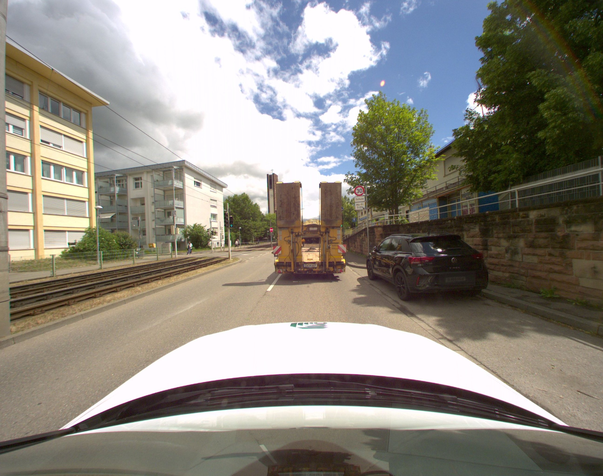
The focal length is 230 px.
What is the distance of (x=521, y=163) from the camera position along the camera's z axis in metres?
8.08

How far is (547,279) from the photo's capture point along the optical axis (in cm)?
456

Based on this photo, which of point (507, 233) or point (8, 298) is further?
point (507, 233)

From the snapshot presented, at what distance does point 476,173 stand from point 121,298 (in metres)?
13.6

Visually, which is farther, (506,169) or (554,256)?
(506,169)

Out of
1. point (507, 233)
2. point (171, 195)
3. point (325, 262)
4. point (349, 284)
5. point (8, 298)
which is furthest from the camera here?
point (171, 195)

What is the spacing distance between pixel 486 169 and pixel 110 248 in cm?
2454

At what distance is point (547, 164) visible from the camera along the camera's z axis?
736cm

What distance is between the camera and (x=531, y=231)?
4.82 m

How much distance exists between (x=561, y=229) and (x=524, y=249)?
32.5 inches

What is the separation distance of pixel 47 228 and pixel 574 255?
2792 cm

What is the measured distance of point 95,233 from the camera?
17067 millimetres

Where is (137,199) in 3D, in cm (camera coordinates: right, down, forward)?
(-2920, -641, 3918)

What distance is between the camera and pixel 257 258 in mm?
17026

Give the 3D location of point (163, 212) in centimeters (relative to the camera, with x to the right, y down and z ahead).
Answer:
(-2287, -382, 3635)

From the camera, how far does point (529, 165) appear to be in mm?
7623

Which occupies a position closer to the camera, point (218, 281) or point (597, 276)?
point (597, 276)

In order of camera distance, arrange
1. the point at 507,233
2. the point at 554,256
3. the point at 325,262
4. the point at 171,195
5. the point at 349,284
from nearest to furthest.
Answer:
the point at 554,256 < the point at 507,233 < the point at 349,284 < the point at 325,262 < the point at 171,195

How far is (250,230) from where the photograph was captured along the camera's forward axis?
54.9 meters

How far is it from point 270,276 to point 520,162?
369 inches

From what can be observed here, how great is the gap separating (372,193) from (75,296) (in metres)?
17.6

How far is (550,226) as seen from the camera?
444cm

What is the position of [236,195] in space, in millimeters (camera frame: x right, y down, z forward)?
(-16994, -9928, 55530)
